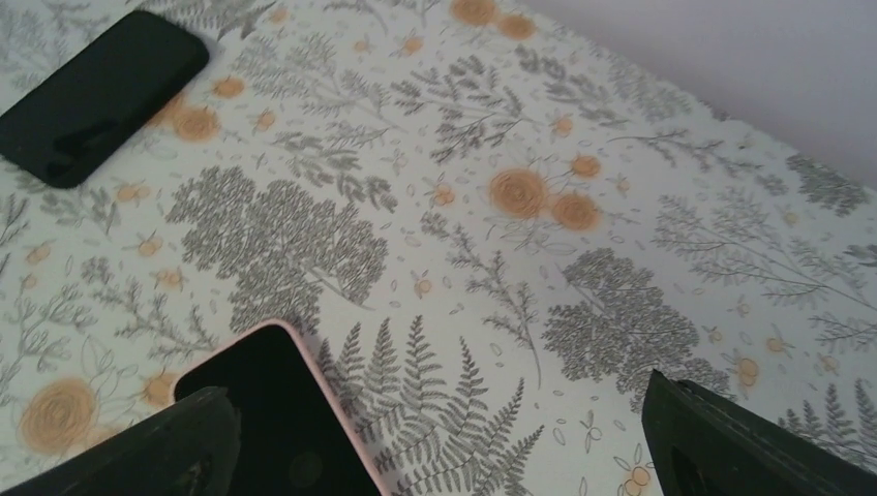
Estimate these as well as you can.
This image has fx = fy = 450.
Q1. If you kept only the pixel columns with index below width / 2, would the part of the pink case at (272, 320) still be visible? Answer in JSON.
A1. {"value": "yes"}

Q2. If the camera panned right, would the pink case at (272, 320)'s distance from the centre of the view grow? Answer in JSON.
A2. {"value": "yes"}

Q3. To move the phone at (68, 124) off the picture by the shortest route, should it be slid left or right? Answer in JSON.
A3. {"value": "left"}

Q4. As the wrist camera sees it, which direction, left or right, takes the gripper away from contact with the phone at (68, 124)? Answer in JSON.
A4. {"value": "right"}

